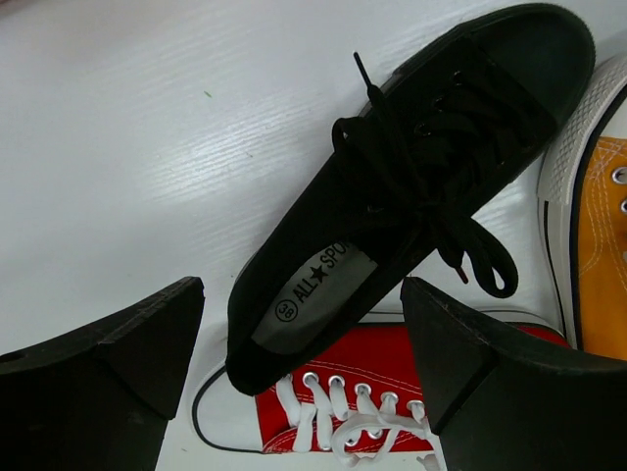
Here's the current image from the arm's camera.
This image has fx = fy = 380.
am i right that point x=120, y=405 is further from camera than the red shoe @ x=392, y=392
no

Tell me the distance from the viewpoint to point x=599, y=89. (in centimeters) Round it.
20 centimeters

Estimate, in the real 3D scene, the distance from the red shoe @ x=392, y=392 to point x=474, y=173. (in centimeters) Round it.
13 centimeters

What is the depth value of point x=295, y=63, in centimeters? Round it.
23 centimeters

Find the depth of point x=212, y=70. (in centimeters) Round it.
23 centimeters

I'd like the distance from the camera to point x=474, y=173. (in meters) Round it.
0.20 meters

